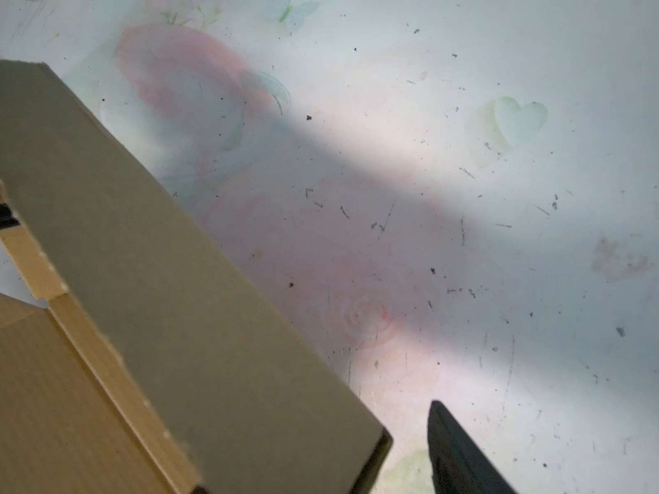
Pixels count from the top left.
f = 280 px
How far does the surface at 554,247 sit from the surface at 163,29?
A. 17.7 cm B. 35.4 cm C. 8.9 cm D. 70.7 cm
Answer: B
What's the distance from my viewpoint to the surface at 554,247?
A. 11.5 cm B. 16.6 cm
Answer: B
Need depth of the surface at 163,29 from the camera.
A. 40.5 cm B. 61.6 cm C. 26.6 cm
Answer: C
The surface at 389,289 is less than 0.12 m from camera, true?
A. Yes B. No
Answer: B
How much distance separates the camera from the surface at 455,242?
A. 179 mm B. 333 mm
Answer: A
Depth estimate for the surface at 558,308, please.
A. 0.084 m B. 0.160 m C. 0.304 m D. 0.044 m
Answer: B
